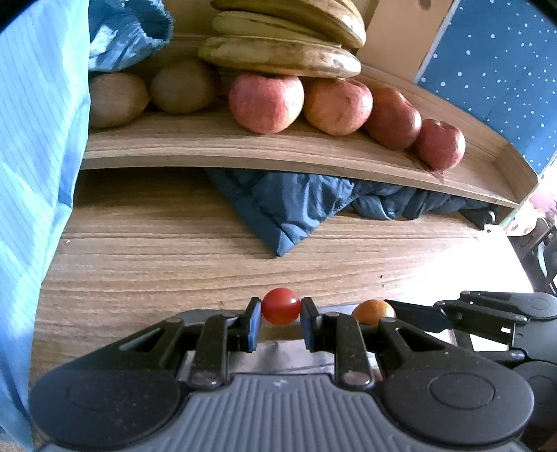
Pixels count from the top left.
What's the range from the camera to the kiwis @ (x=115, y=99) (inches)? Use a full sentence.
The camera's distance to the kiwis @ (x=115, y=99) comes out to 6.0 inches.
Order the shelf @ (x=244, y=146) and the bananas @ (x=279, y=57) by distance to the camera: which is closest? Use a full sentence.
Of the shelf @ (x=244, y=146) and the bananas @ (x=279, y=57), the one in front from the camera's view is the bananas.
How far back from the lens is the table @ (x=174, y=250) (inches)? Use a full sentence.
The table @ (x=174, y=250) sits 7.9 inches from the camera.
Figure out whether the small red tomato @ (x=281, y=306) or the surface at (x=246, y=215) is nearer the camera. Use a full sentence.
In the depth comparison of the surface at (x=246, y=215) and the small red tomato @ (x=281, y=306), the closer one is the small red tomato @ (x=281, y=306).
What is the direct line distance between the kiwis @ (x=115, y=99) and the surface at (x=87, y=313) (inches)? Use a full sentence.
The real-world distance between the kiwis @ (x=115, y=99) and the surface at (x=87, y=313) is approximately 6.6 inches.
